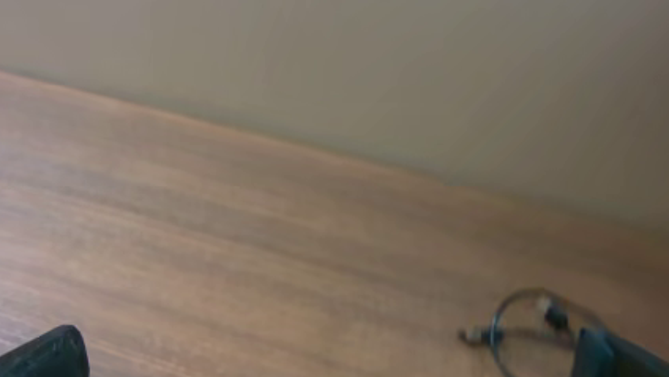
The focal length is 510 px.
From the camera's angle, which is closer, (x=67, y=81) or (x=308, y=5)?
(x=308, y=5)

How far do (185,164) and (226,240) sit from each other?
5.53 inches

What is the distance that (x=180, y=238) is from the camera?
1.403 ft

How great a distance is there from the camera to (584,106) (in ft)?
1.868

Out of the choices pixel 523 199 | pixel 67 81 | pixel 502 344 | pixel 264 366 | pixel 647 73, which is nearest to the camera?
pixel 264 366

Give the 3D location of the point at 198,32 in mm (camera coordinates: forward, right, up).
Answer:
(617, -166, 191)

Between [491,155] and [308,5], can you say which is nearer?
[308,5]

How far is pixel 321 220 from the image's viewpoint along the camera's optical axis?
0.494 metres

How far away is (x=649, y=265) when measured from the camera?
0.532m

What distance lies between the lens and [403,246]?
0.477 metres

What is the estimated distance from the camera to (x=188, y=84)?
650 millimetres

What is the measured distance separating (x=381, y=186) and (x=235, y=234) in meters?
0.196

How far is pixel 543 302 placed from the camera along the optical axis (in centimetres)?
44.2

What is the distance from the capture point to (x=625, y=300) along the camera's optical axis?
468 mm

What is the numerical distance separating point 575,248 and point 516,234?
6.2cm

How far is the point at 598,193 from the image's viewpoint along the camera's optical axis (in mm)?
609

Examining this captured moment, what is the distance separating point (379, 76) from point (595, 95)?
0.796 ft

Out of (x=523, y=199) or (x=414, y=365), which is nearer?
(x=414, y=365)

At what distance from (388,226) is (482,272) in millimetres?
98

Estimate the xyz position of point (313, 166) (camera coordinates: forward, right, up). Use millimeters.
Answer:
(592, -24, 26)

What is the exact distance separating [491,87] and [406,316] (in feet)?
1.016

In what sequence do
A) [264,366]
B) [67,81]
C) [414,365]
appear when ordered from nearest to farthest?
[264,366] → [414,365] → [67,81]

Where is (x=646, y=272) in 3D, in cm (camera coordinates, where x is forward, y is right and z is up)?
(51.8, 31.7, -8.5)
